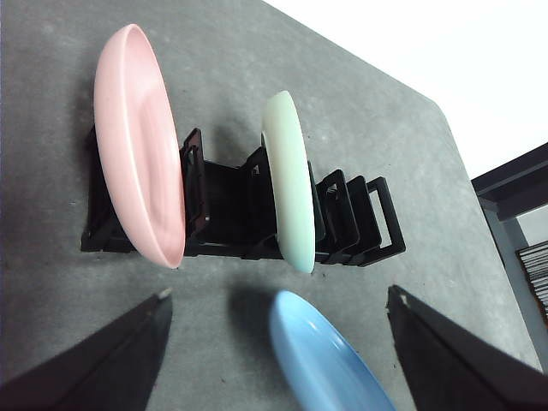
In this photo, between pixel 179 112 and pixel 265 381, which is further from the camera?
pixel 179 112

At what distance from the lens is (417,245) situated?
729 mm

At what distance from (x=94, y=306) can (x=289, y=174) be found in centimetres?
20.6

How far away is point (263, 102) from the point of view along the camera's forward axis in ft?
2.02

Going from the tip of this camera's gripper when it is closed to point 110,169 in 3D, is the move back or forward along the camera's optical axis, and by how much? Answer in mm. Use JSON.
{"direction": "forward", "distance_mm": 122}

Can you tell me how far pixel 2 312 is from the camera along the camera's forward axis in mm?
296

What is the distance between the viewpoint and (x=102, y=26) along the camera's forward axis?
0.47 m

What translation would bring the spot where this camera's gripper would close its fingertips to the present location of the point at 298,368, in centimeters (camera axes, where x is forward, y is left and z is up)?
(21.6, -1.4, -11.2)

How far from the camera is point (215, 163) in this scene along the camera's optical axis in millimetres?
474

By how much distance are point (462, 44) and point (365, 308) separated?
2.335ft

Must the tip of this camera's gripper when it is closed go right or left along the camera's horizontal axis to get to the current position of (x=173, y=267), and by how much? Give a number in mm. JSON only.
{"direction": "left", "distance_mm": 84}

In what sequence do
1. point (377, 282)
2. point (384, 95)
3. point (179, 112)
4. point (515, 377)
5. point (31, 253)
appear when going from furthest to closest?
point (384, 95) → point (377, 282) → point (179, 112) → point (31, 253) → point (515, 377)

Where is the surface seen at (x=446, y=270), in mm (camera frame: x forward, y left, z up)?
(758, -322, -125)

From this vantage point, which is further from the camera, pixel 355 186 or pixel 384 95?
pixel 384 95

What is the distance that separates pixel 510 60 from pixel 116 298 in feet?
3.49

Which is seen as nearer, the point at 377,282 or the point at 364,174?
the point at 377,282

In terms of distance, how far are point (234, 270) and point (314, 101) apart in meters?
0.40

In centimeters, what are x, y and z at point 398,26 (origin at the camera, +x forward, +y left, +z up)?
(85.3, -25.7, 39.3)

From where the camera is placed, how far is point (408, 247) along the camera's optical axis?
709 mm

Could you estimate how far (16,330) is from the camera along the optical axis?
297 millimetres

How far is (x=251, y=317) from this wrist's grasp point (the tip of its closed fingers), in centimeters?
32.6

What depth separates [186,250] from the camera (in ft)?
1.34

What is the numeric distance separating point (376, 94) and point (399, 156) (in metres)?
0.16

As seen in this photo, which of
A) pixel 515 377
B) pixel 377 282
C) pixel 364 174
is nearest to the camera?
pixel 515 377

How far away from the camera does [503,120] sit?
1205mm

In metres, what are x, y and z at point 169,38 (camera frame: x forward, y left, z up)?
(0.541, 0.153, 0.232)

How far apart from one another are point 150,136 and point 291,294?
0.724ft
